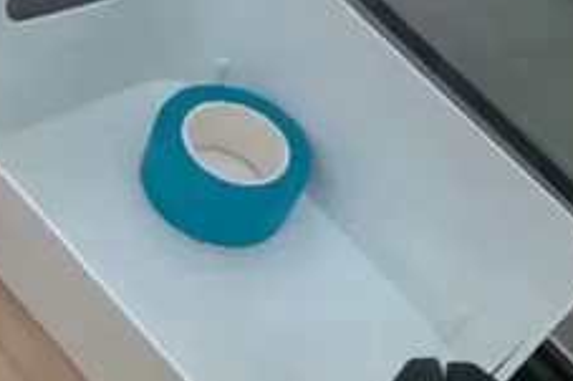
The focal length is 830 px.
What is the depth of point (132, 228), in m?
0.304
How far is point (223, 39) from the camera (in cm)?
33.5
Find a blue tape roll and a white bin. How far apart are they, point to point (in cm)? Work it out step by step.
Blue tape roll: at (228, 147), depth ≈ 31.7 cm
White bin: at (241, 346), depth ≈ 29.4 cm
Gap across the image ≈ 7.5 cm
Depth gap = 31.7 − 29.4 = 2.3 cm
Total distance = √(gap across the image² + depth gap²) = √(7.5² + 2.3²) = 7.8 cm
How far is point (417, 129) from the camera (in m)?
0.300
